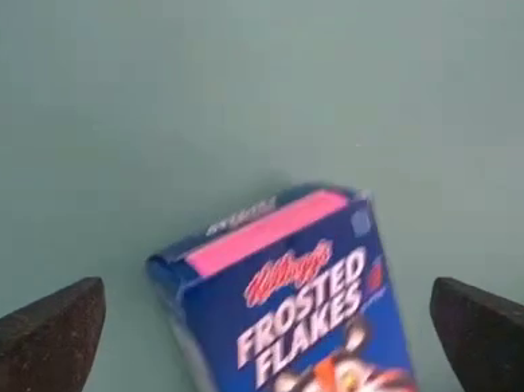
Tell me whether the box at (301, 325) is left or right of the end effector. right
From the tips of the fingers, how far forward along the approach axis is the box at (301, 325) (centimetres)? 2.0
